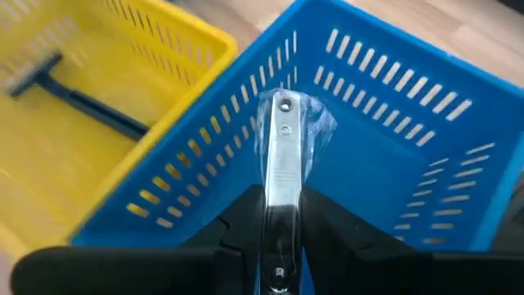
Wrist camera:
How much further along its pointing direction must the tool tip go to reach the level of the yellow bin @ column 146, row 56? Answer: 87 millimetres
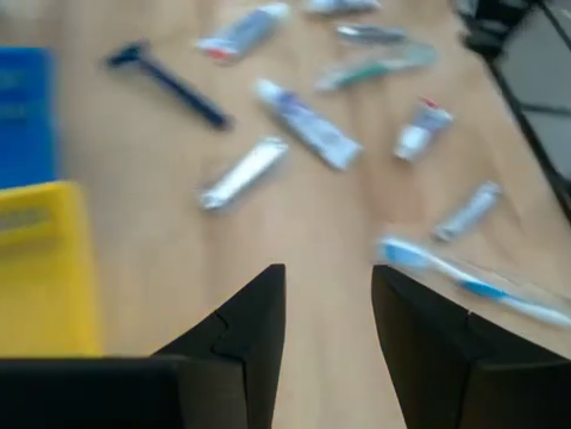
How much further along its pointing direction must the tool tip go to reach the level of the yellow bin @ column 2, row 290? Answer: 94 millimetres
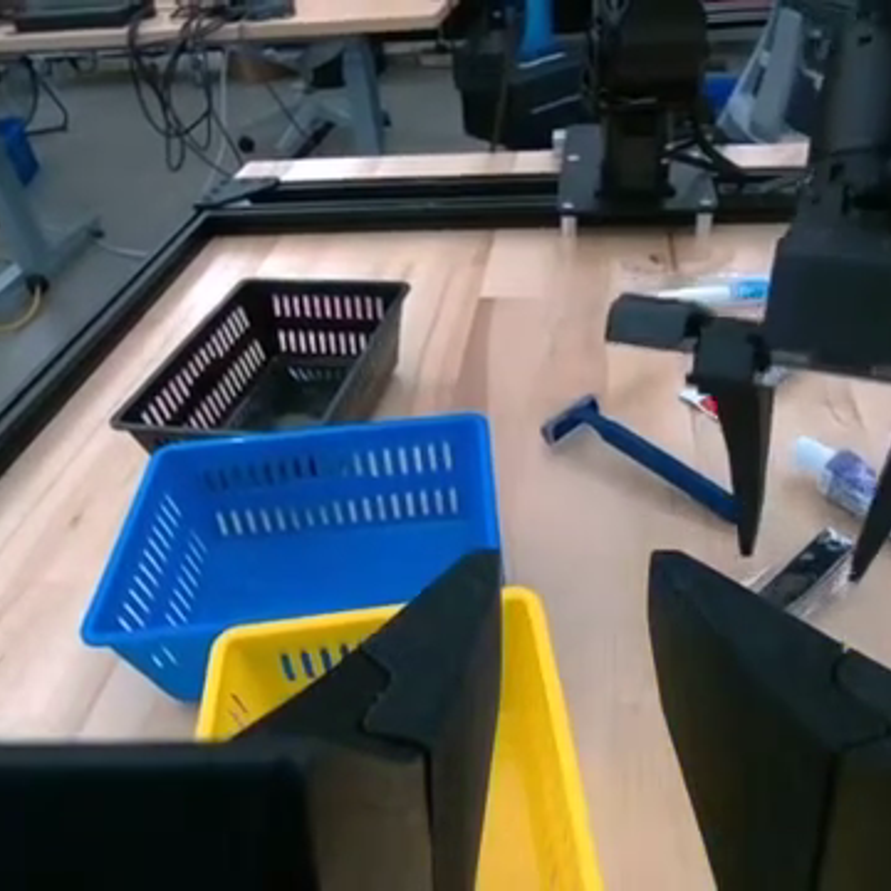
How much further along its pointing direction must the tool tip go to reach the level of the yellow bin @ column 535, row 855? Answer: 107 millimetres
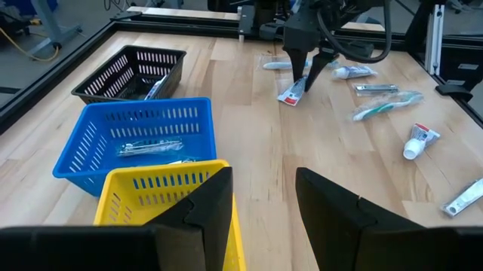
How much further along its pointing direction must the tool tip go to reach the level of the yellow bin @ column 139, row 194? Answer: 115 millimetres
